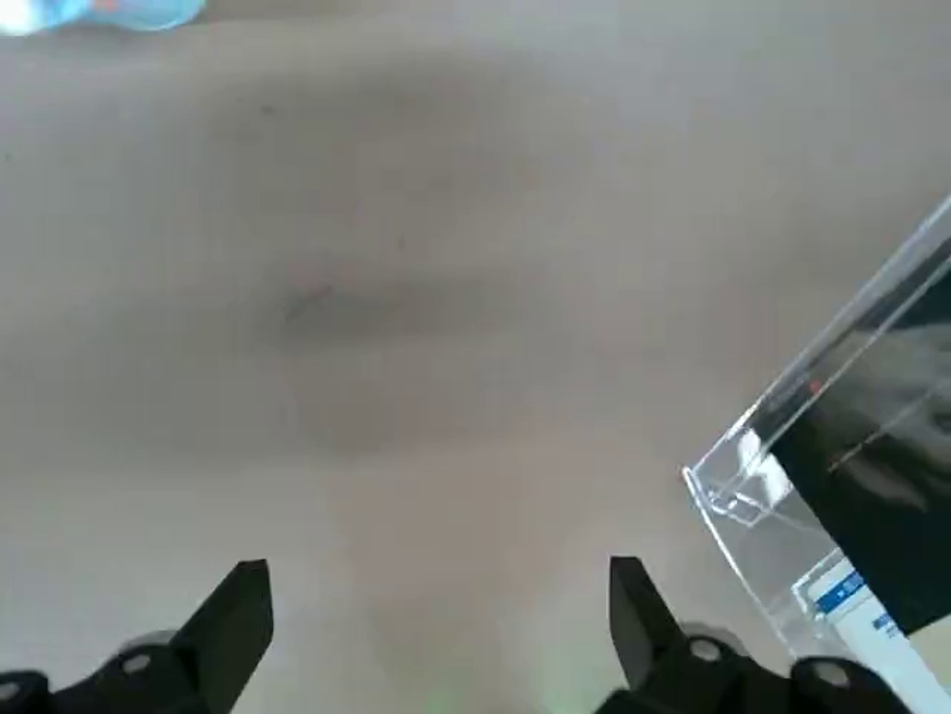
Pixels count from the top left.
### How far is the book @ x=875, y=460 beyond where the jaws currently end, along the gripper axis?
Approx. 0.159 metres.

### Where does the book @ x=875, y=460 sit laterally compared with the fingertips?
Probably 0.228 metres right.

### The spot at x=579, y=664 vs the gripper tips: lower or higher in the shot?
In the shot, the spot at x=579, y=664 appears lower than the gripper tips.

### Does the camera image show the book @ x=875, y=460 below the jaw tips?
No.

